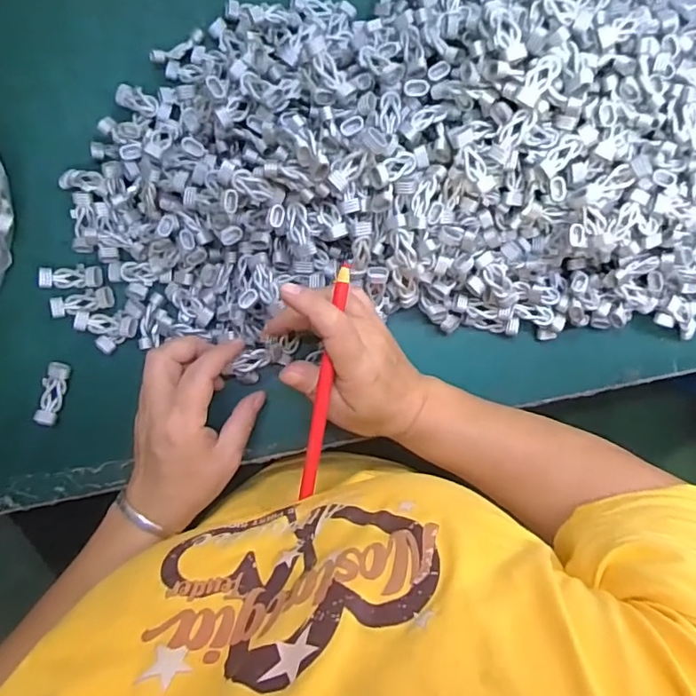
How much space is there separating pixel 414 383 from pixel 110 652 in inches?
9.37

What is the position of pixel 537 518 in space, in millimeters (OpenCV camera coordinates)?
(125, 113, 357)

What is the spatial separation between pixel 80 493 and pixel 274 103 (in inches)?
12.45

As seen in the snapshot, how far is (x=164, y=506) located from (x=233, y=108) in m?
0.279

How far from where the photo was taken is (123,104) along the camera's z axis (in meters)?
0.416

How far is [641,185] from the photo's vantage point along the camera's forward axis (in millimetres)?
373

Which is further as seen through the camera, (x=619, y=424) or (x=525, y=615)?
(x=619, y=424)

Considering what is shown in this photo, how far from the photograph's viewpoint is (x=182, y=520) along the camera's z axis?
374mm

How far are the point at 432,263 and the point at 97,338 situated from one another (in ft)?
0.842

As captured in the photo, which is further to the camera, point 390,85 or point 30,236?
point 30,236

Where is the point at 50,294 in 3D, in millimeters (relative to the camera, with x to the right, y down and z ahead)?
(-224, -40, 407)

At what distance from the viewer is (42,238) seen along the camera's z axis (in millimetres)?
415

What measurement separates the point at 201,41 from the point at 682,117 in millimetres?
358

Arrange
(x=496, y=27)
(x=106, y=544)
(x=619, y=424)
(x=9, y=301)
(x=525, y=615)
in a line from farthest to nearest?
(x=619, y=424) → (x=9, y=301) → (x=106, y=544) → (x=496, y=27) → (x=525, y=615)

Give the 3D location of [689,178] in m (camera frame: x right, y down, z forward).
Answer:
(0.243, -0.120, 0.385)

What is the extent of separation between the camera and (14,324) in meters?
0.412

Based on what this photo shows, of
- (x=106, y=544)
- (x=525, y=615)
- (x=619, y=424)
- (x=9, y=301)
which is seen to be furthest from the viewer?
(x=619, y=424)

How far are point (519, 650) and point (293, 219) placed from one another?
28.4 centimetres

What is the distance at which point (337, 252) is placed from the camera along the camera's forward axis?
15.58 inches

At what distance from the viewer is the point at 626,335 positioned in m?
0.437

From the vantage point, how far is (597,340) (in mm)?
437

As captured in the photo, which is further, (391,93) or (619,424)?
(619,424)

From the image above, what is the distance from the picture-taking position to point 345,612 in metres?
0.236
